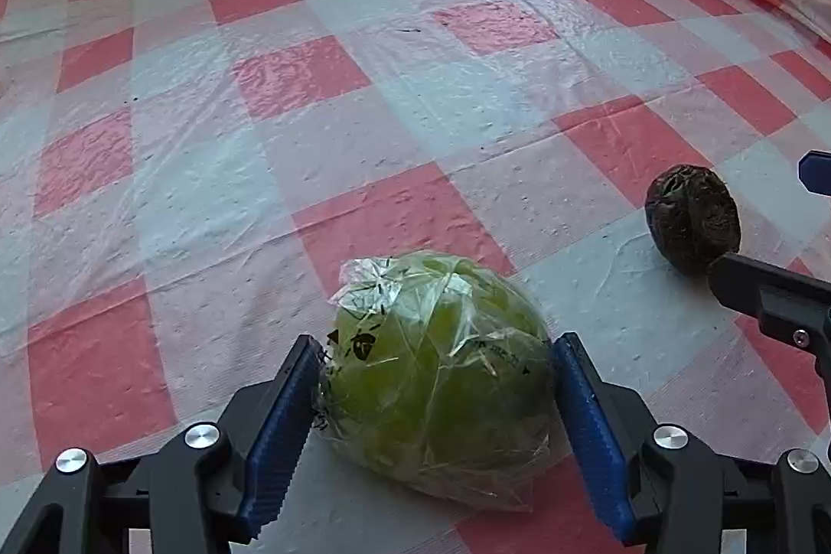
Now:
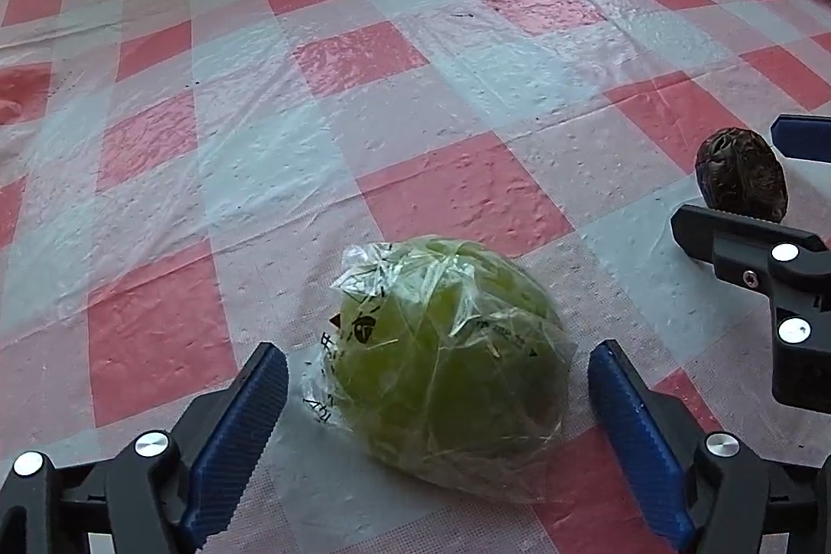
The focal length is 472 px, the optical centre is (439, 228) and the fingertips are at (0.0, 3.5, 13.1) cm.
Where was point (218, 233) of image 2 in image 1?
[153, 269]
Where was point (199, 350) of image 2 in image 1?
[137, 395]
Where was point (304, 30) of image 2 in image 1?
[246, 43]
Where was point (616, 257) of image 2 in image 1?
[559, 301]
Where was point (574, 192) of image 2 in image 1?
[517, 230]
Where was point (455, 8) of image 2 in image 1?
[402, 22]
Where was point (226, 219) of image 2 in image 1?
[160, 254]
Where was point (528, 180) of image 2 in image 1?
[470, 217]
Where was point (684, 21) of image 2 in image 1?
[640, 38]
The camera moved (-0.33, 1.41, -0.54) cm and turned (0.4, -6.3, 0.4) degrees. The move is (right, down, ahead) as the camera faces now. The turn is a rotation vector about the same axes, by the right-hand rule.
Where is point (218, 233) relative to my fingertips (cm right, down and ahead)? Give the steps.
Match in image 1: (153, 269)
Lens distortion: too large to triangulate
Estimated depth ≈ 15.7 cm
Right of the camera ≈ -7.9 cm
Down from the camera ≈ 0.2 cm
From the fingertips = (right, down, depth) - fingertips = (-7.9, 0.2, 15.7) - (0.0, 3.5, 13.1) = (-7.9, -3.3, 2.6) cm
Would closing now pinch that exact spot? no
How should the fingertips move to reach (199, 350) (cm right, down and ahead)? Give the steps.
Match in image 1: (137, 395)
Lens distortion: too large to triangulate
Estimated depth ≈ 12.9 cm
Right of the camera ≈ -7.4 cm
Down from the camera ≈ 3.8 cm
From the fingertips = (right, down, depth) - fingertips = (-7.4, 3.8, 12.9) - (0.0, 3.5, 13.1) = (-7.4, 0.3, -0.2) cm
Would closing now pinch that exact spot? no
